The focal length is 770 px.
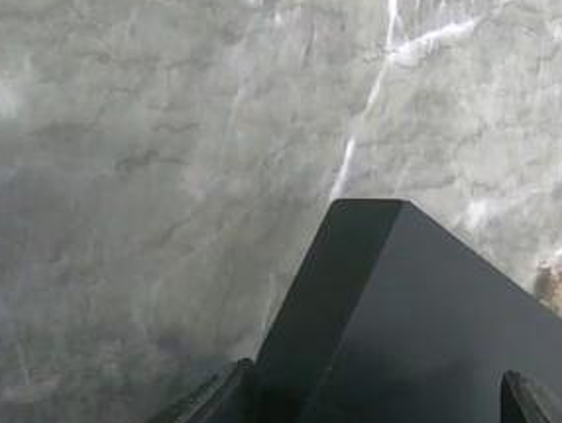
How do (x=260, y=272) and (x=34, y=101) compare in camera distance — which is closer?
(x=34, y=101)

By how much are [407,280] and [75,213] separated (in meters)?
0.061

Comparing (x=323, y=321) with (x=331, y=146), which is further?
(x=331, y=146)

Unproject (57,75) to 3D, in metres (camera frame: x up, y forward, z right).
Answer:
(0.023, 0.143, -0.037)

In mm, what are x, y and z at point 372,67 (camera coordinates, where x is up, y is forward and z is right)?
(32, 175, 21)

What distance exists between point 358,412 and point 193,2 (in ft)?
0.273

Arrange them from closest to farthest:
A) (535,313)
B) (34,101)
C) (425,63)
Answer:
1. (34,101)
2. (535,313)
3. (425,63)

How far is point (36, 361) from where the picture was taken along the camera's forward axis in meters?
0.141

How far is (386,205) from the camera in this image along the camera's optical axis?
15.0 cm

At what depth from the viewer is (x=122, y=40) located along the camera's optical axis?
14.8cm

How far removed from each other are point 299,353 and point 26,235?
52 mm

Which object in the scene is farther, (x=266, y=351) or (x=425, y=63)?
(x=425, y=63)

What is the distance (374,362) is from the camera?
143mm

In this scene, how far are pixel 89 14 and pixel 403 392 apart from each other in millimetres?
89

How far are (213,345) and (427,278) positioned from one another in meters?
0.045

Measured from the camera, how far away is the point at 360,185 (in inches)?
6.87

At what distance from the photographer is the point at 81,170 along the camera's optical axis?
5.69 inches

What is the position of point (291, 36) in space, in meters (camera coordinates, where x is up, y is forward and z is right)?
(0.036, 0.165, 0.003)

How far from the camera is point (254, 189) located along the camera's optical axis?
0.529 ft

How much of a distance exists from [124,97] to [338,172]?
0.158ft

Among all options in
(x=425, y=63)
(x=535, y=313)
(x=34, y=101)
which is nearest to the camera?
(x=34, y=101)

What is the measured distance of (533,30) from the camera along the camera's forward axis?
0.201 metres

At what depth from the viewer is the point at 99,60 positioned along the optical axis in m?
0.146
